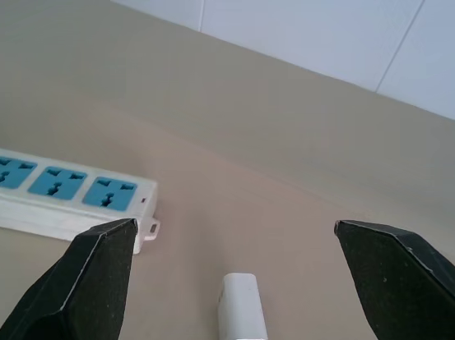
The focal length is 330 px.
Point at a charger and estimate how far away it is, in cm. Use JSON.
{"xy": [242, 319], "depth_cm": 19.8}
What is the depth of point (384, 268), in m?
0.077
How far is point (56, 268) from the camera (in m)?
0.065
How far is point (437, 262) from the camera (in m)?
0.065
